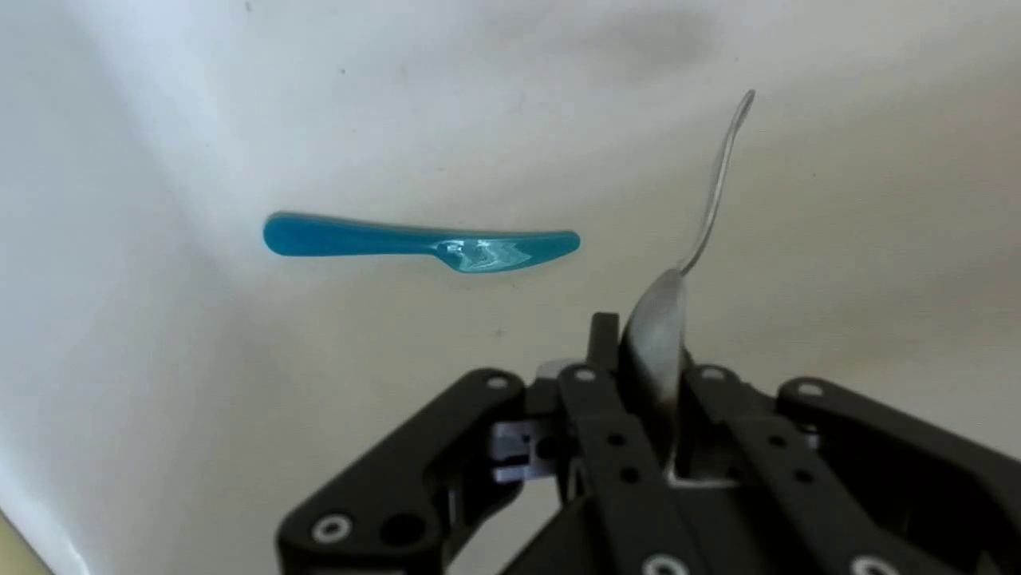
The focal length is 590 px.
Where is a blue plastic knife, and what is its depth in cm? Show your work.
Position in the image: (416, 239)
Edge pixels: (262, 235), (564, 255)
Size in the image = sqrt((564 - 262)**2 + (255 - 235)**2) = 303 px
Real size ~ 16.8 cm
Depth = focal length * real size / size in the image = 590 * 16.8 / 303 = 32.7 cm
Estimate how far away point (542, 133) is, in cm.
31.3
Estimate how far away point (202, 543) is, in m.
0.264
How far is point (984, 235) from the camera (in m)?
0.340
